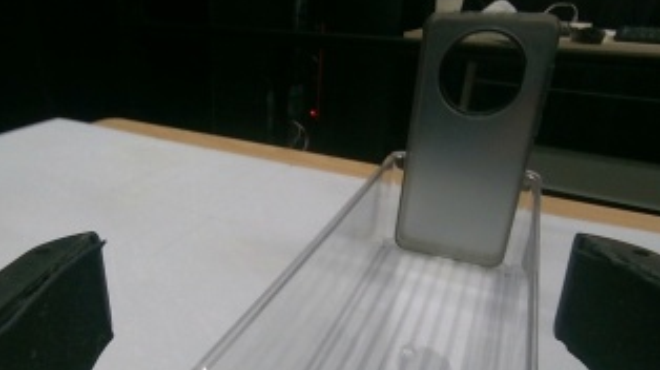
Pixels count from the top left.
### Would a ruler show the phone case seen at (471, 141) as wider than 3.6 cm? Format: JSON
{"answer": true}

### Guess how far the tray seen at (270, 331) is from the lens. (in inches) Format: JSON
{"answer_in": 7.6}

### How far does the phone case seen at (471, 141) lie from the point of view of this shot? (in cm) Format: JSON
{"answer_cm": 30.9}

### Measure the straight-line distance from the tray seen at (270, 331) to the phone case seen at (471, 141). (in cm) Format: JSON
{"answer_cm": 20.3}

